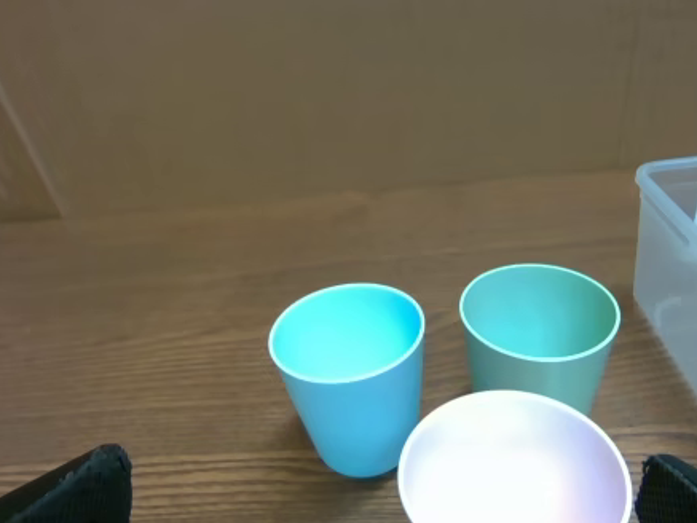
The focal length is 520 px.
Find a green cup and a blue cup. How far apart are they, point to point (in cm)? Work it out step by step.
Green cup: pixel (541, 316), depth ~ 29.4 cm
Blue cup: pixel (346, 334), depth ~ 29.0 cm
Difference in the image plane ~ 11.0 cm
Depth difference = 29.4 - 29.0 = 0.4 cm
Total distance = sqrt(difference in the image plane**2 + depth difference**2) = sqrt(11.0**2 + 0.4**2) = 11.0 cm
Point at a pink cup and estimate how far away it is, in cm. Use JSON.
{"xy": [512, 471], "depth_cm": 21.9}
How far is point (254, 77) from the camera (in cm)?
53.2
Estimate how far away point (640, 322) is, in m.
0.361
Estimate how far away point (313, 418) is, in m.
0.249
